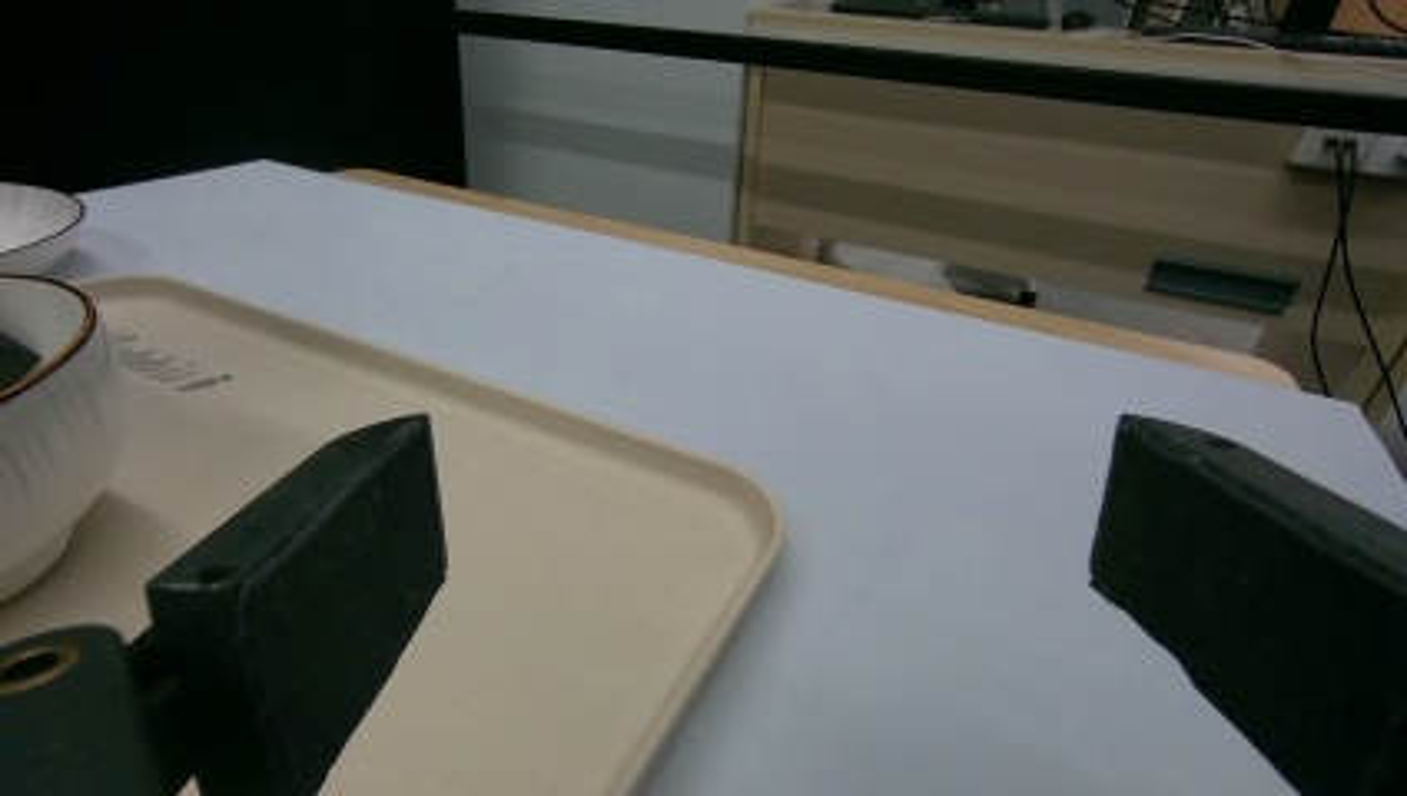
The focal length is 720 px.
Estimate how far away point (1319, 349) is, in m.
1.181
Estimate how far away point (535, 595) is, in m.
0.209
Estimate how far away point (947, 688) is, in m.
0.190
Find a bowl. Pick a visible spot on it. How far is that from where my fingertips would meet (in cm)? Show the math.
Where the fingertips would meet: at (759, 439), depth ≈ 11.2 cm
Bowl: at (51, 432), depth ≈ 17.0 cm
Forward = object depth - fingertip depth = 17.0 - 11.2 = 5.8 cm
Right of the fingertips ≈ -16.3 cm
Down from the fingertips ≈ 0.2 cm
Total distance = sqrt(forward^2 + right^2 + down^2) = sqrt(5.8^2 + (-16.3)^2 + 0.2^2) = 17.3 cm
